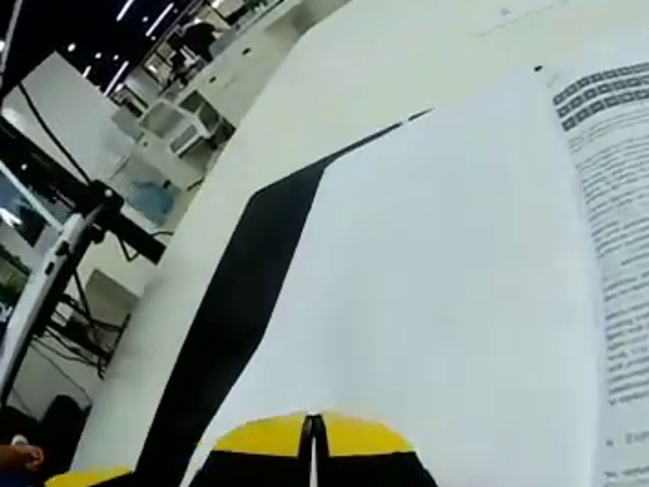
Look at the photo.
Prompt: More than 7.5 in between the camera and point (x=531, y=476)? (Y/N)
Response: N

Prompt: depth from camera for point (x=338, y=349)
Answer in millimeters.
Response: 184

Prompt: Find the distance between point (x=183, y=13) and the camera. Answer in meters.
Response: 4.636

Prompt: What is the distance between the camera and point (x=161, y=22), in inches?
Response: 182.1

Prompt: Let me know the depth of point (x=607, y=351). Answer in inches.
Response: 3.7

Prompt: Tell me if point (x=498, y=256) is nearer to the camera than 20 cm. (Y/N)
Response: Y

